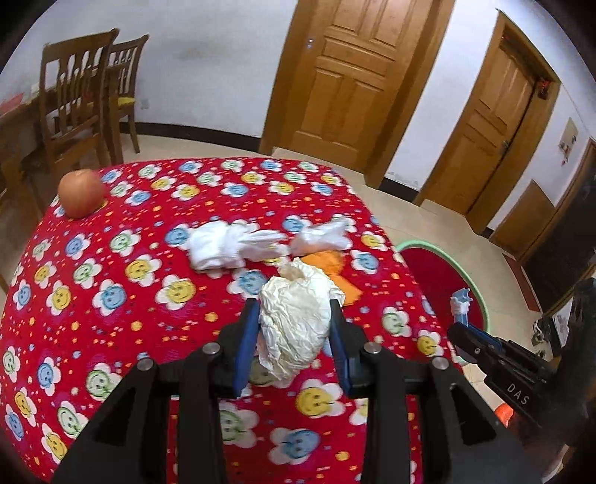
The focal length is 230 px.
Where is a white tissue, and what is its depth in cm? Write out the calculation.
Position in the image: (294, 318)
Opposite edges: (260, 306), (325, 338)
Size in the image = √((325 − 260)² + (338 − 306)²) = 72 px
Physical size ≈ 3.6 cm
Distance from the camera = focal length × physical size ÷ size in the image = 230 × 3.6 ÷ 72 = 11.5 cm
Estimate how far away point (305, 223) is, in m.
0.30
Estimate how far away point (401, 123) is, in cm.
132.3
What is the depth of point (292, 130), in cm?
168.6
